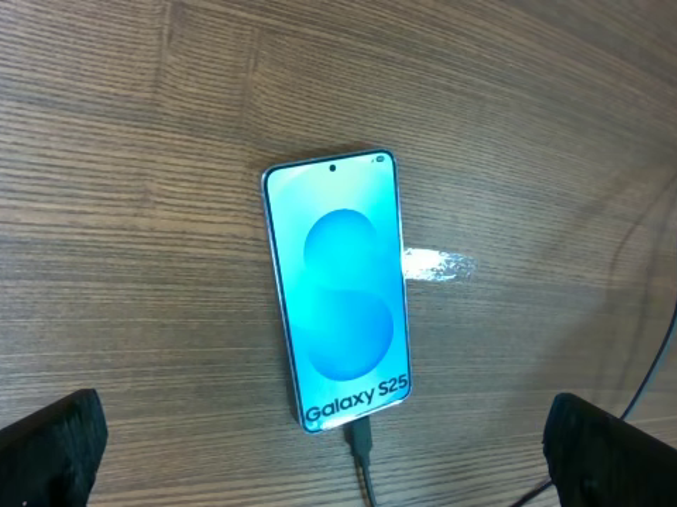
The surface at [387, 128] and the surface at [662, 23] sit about 227 mm from each other.
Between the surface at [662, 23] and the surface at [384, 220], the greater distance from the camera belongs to the surface at [662, 23].
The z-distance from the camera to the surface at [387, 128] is 236 mm.
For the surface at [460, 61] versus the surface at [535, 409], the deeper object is the surface at [535, 409].
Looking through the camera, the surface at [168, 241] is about 201 mm away.
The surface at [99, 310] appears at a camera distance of 194 mm.
